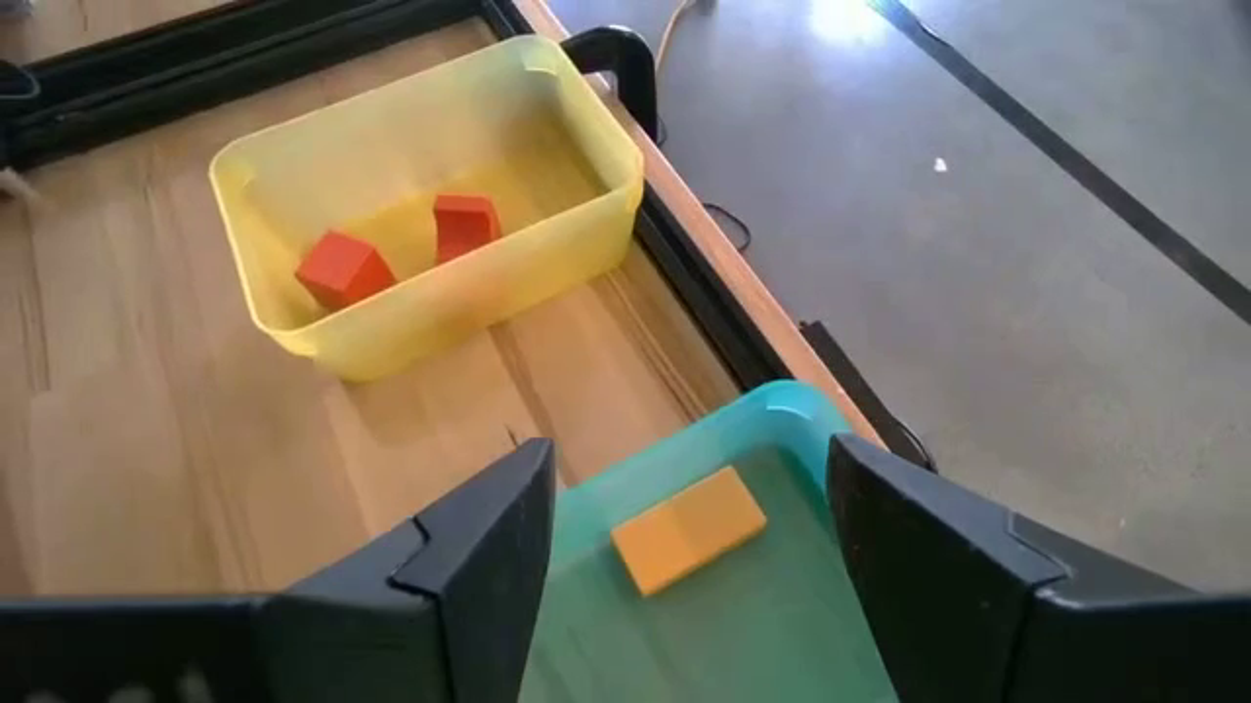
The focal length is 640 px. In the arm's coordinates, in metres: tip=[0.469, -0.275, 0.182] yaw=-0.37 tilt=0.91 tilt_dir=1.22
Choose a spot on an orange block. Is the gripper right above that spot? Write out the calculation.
Orange block: at (710, 518)
Where the gripper would land: (676, 626)
Gap right in the image ~ 0.015 m
Gap up in the image ~ 0.040 m
Image right, in the arm's axes = (cos(yaw), sin(yaw)) = (cos(-0.37), sin(-0.37)) = (0.932, -0.362)
Image up, in the arm's axes = (-sin(yaw), cos(yaw)) = (0.362, 0.932)
Move = gap right * image right + gap up * image up = 0.015 * (0.932, -0.362) + 0.040 * (0.362, 0.932) = (0.028, 0.032) m
Target = tip + move = (0.469, -0.275) + (0.028, 0.032) = (0.497, -0.243) m
Length of the move = sqrt(0.028**2 + 0.032**2) = 0.043 m
Lined up (within 0.02 m)? 0.043 >= 0.02, so no
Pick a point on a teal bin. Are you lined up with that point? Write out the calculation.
Teal bin: at (749, 633)
Where the gripper would land: (676, 626)
Gap right in the image ~ 0.030 m
Gap up in the image ~ -0.003 m
Image right, in the arm's axes = (cos(yaw), sin(yaw)) = (cos(-0.37), sin(-0.37)) = (0.932, -0.362)
Image up, in the arm's axes = (-sin(yaw), cos(yaw)) = (0.362, 0.932)
Move = gap right * image right + gap up * image up = 0.030 * (0.932, -0.362) + (-0.003) * (0.362, 0.932) = (0.027, -0.014) m
Target = tip + move = (0.469, -0.275) + (0.027, -0.014) = (0.496, -0.289) m
Length of the move = sqrt(0.027**2 + (-0.014)**2) = 0.030 m
Lined up (within 0.02 m)? 0.030 >= 0.02, so no
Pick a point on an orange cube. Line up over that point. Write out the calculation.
Orange cube: at (466, 221)
Where the gripper would land: (676, 626)
Gap right in the image ~ -0.106 m
Gap up in the image ~ 0.194 m
Image right, in the arm's axes = (cos(yaw), sin(yaw)) = (cos(-0.37), sin(-0.37)) = (0.932, -0.362)
Image up, in the arm's axes = (-sin(yaw), cos(yaw)) = (0.362, 0.932)
Move = gap right * image right + gap up * image up = -0.106 * (0.932, -0.362) + 0.194 * (0.362, 0.932) = (-0.029, 0.219) m
Target = tip + move = (0.469, -0.275) + (-0.029, 0.219) = (0.440, -0.056) m
Length of the move = sqrt((-0.029)**2 + 0.219**2) = 0.221 m
Lined up to begin with (within 0.02 m)? 0.221 >= 0.02, so no
